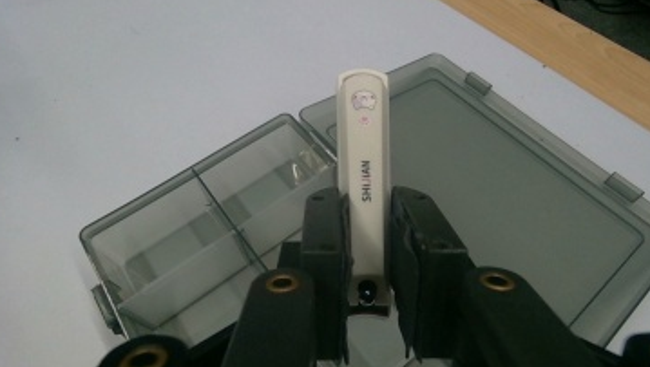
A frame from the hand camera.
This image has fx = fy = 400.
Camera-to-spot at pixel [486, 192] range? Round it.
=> Approximately 24 centimetres.
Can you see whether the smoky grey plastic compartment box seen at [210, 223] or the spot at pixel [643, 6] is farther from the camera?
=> The spot at pixel [643, 6].
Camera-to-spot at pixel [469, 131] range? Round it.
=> Approximately 27 centimetres.
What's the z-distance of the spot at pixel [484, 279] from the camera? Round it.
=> Approximately 7 centimetres.
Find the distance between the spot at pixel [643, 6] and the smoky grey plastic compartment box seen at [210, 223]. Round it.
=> Approximately 186 centimetres.
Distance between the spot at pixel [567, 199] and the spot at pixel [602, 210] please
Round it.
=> Approximately 2 centimetres.
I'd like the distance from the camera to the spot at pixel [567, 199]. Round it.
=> Approximately 24 centimetres.
